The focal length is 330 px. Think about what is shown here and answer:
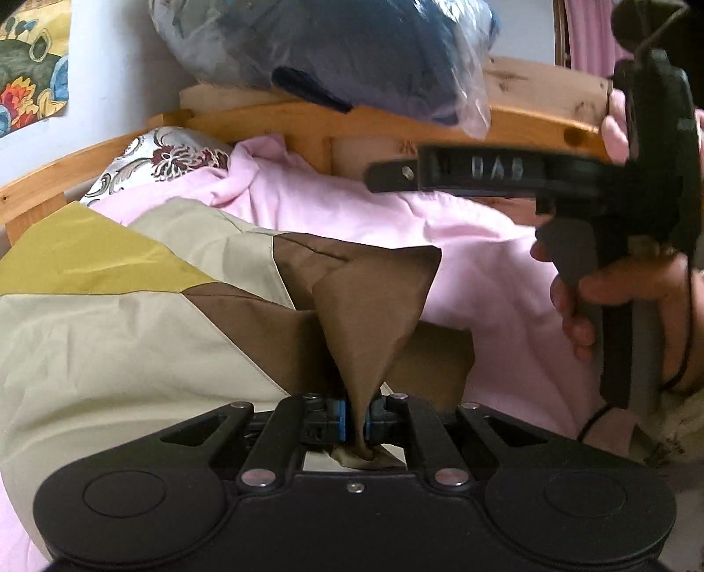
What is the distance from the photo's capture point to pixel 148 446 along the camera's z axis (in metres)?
0.063

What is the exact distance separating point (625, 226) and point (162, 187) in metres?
0.416

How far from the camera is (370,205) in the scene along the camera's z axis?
0.365m

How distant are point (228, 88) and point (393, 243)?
365 millimetres

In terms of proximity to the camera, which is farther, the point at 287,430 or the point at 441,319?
the point at 441,319

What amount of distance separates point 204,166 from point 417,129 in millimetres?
275

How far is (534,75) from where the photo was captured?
268 mm

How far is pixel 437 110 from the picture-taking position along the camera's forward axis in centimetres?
26.8

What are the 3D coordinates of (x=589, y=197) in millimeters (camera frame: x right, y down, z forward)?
(101, -46, 111)

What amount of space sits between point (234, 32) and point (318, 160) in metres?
0.218

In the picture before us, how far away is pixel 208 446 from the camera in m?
0.068

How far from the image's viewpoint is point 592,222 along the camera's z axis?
0.394 feet

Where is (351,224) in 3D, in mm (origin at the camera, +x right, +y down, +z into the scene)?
(-4, -82, 338)

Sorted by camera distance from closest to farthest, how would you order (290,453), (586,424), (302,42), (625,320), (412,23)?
(290,453) → (625,320) → (586,424) → (412,23) → (302,42)

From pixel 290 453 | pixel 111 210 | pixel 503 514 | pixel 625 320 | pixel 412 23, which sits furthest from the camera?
pixel 111 210

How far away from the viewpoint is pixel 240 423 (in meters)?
0.083

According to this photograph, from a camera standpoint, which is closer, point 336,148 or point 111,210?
point 111,210

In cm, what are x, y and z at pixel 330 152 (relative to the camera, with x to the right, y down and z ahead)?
(-3.6, -21.4, 43.4)

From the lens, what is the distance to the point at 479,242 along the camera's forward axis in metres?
0.268

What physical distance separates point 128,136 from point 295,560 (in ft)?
2.070

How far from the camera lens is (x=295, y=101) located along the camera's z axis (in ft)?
1.288
